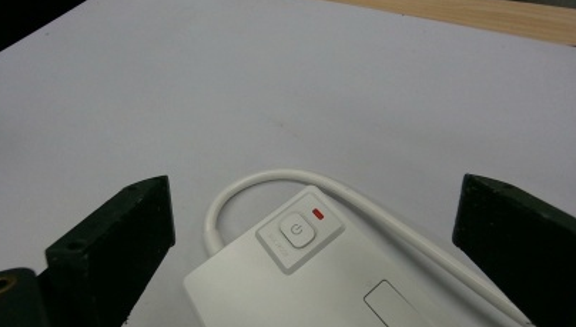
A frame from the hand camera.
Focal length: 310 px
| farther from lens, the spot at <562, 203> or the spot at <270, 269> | spot at <562, 203> |
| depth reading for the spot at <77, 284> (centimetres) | 5.8 |
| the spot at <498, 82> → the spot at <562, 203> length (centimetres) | 10.4 |
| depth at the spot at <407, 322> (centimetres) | 12.6 |
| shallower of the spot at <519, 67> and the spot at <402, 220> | spot at <402, 220> |
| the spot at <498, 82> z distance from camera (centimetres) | 23.4 |
